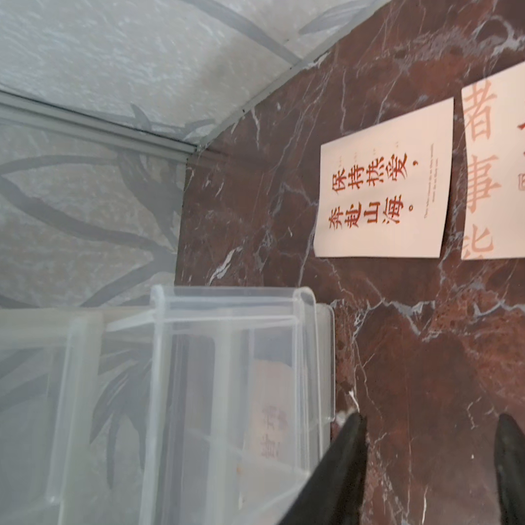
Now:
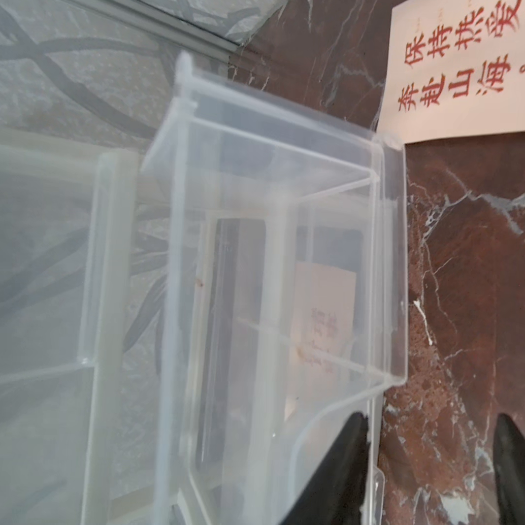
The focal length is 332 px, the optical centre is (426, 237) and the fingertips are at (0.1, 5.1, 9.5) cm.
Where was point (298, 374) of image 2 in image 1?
[242, 479]
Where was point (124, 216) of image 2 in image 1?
[91, 368]
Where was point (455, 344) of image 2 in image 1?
[381, 428]
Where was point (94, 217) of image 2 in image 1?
[65, 373]
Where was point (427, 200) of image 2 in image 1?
[354, 304]
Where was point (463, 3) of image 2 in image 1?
[370, 151]
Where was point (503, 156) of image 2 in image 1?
[403, 272]
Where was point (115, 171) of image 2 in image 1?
[84, 331]
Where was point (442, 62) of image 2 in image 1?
[358, 193]
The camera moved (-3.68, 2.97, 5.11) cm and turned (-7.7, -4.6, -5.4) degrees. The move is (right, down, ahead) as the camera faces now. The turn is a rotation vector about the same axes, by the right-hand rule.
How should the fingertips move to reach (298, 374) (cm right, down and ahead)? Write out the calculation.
Same point in image 1: (242, 479)
Lens distortion: small
Without the rotation = (242, 479) rotated by (7.7, 4.6, 5.4) degrees = (271, 394)
Shift in x = 271 − 298 = -27 px
Pixels from centre = 271 − 426 = -155 px
Depth = (focal length × move right − pixels from centre × move ahead) / shift = (332 × (-3.68) − (-155) × 5.11) / (-27) = (-1221.76 − (-792.05)) / (-27) = -429.71 / (-27) = 15.9 cm
Right of the camera ≈ -6.1 cm
Down from the camera ≈ 6.1 cm
Offset = (right, down, depth) − fingertips = (-6.1, 6.1, 15.9) − (0.1, 5.1, 9.5) = (-6.2, 1.0, 6.4) cm
Between the fingers? no
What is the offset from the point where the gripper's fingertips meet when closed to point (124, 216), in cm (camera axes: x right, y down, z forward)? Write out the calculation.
Same point in image 1: (91, 368)
Lens distortion: small, but non-square pixels can throw off triangulation
Depth by eye ≈ 13.0 cm
Right of the camera = (x − centre x) × depth / focal length = (124 − 426) × 13.0 / 332 = -11.8 cm
Down from the camera = (y − centre y) × depth / focal length = (216 − 237) × 13.0 / 332 = -0.8 cm
Offset = (right, down, depth) − fingertips = (-11.8, -0.8, 13.0) − (0.1, 5.1, 9.5) = (-11.9, -5.9, 3.5) cm
Between the fingers? no
